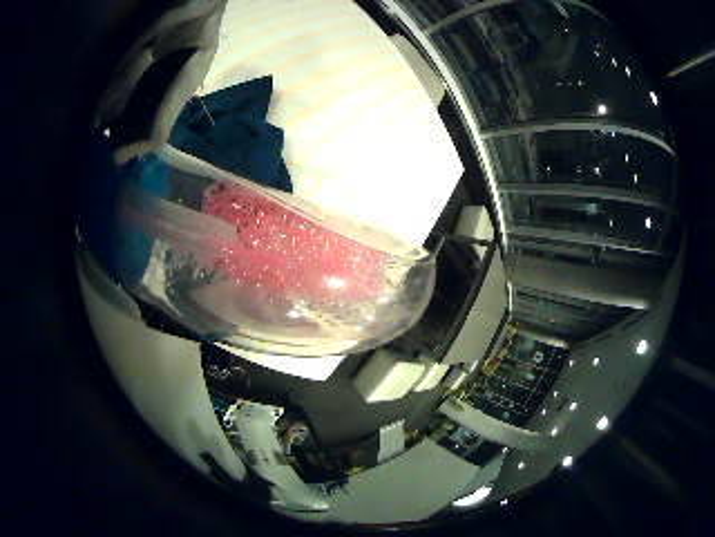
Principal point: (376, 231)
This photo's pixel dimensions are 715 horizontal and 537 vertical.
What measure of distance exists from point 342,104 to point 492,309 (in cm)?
184.1

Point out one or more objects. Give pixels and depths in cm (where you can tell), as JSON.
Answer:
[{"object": "blue cloth", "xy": [240, 128]}, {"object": "pale counter", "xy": [358, 121], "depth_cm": 37.2}, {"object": "spray bottle", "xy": [280, 269]}]

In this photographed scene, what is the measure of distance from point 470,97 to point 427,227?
7.981ft

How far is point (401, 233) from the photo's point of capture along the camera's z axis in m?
0.47

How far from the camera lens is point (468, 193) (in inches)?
82.21

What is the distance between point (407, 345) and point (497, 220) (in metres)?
2.45

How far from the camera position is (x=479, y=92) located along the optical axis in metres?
1.74

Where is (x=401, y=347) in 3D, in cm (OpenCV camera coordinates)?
(17.4, 121.8, 139.1)

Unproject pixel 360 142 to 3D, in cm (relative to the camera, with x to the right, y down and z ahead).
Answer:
(-5.4, -19.4, 38.0)

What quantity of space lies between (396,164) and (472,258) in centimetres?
216.8

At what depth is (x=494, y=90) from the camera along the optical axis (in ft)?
5.17

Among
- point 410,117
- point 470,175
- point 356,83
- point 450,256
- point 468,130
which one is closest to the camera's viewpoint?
point 356,83

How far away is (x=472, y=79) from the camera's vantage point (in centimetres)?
163.4

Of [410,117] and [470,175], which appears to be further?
[470,175]

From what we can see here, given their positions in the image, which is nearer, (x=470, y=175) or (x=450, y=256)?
(x=450, y=256)

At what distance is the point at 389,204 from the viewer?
1.445 ft

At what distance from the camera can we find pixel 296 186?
0.997ft

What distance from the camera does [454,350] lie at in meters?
0.90
